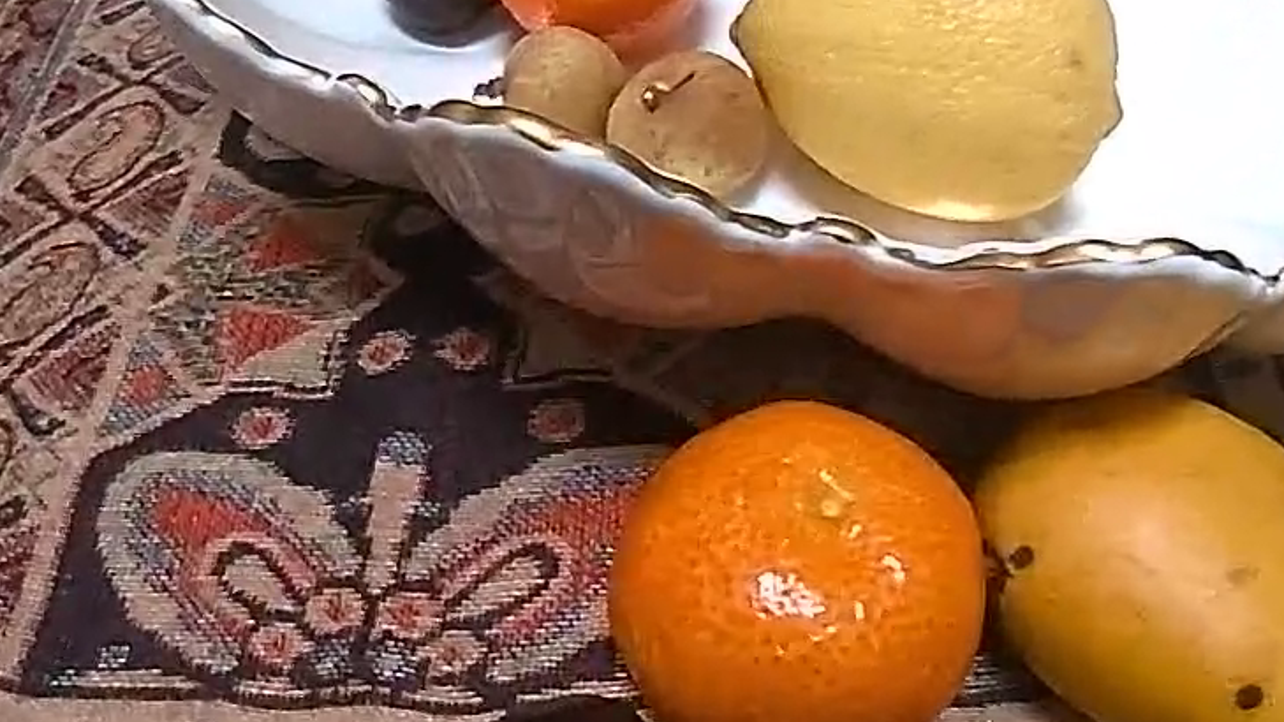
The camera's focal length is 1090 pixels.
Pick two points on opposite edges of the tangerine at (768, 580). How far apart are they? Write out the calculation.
Real span ≈ 4.4 cm
Endpoints: (617, 547), (982, 627)
Span in the image = sqrt((982 - 617)^2 + (627 - 547)^2) = 374 px
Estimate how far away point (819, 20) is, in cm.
14.7
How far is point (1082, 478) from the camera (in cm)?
11.9
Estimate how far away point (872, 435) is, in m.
0.124
